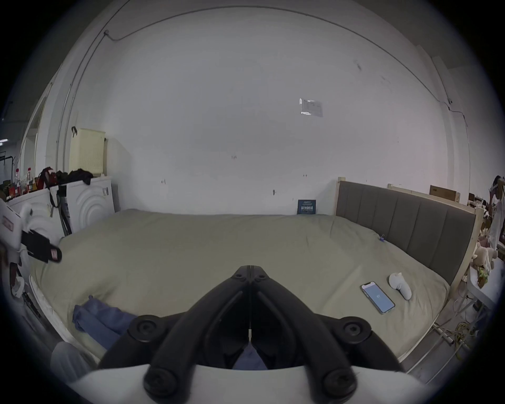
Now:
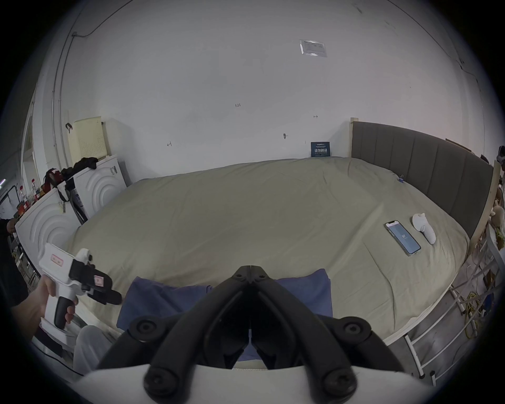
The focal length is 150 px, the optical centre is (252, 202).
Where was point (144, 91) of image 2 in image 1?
[150, 122]
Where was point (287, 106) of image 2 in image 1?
[280, 164]
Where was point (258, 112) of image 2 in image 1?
[252, 166]
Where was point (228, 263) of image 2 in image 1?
hidden
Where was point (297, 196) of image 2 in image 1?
[279, 258]
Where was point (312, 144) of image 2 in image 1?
[299, 201]
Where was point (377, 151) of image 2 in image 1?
[361, 210]
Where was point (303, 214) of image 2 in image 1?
[283, 277]
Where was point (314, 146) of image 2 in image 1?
[300, 204]
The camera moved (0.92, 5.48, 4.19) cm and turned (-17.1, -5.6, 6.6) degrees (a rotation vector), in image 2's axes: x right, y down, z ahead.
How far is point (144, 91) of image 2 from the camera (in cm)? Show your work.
Match in image 1: (150, 122)
Lens distortion: too large to triangulate
Depth by eye ≈ 84.6 cm
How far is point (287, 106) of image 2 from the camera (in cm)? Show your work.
Match in image 1: (280, 164)
Lens distortion: too large to triangulate
Depth by eye ≈ 97.9 cm
